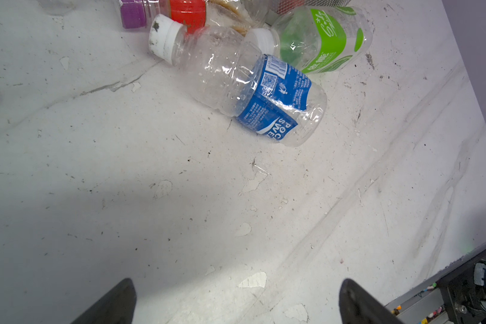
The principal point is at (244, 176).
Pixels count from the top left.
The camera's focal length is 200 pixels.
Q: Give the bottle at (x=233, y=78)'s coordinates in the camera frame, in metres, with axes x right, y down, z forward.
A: (-0.005, -0.075, 0.168)
